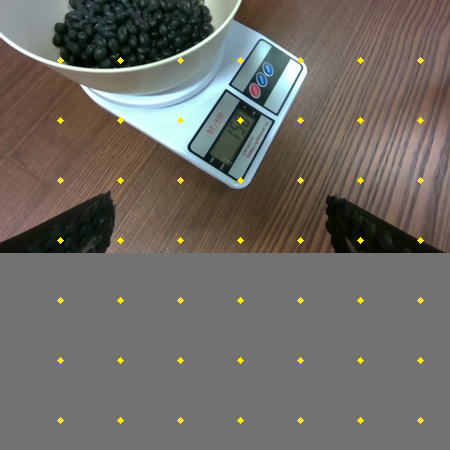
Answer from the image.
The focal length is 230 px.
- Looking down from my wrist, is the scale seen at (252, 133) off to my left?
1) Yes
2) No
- 2)
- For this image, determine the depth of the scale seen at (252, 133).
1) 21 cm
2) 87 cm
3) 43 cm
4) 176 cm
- 1)
